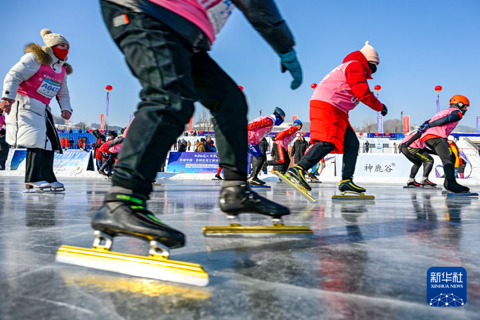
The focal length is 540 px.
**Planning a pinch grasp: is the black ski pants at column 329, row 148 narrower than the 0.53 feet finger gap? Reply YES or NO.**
NO.

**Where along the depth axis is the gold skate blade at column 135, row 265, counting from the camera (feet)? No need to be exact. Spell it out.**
Five feet.

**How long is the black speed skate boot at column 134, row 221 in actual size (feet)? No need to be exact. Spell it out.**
One foot.

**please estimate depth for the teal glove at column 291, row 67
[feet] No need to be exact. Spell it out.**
Eight feet.

